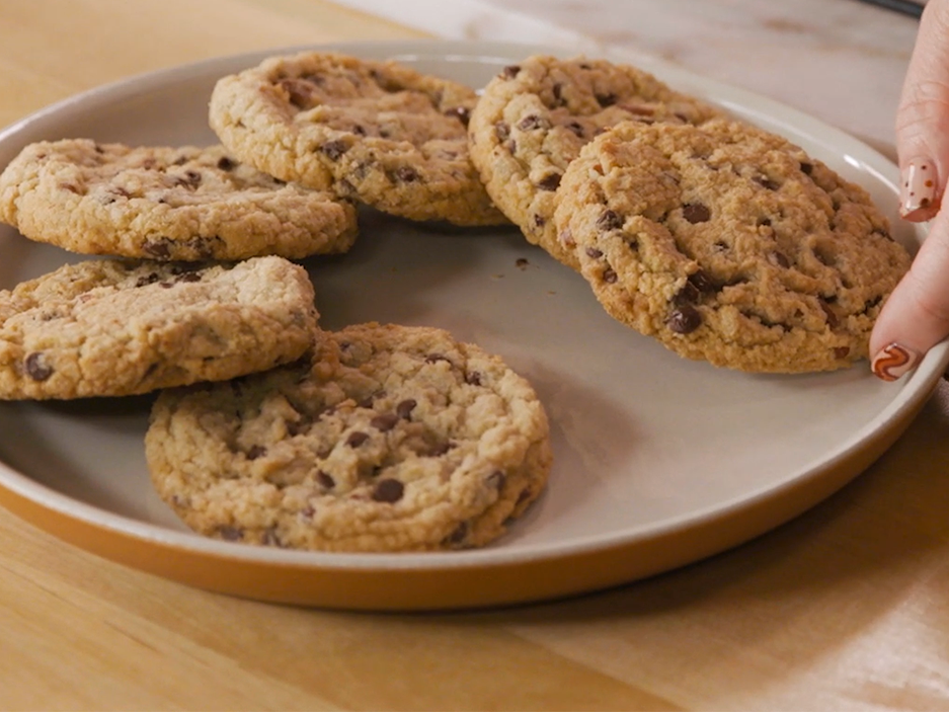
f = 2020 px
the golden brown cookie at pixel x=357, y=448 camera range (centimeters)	43.5
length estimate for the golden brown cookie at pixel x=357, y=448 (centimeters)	8.7
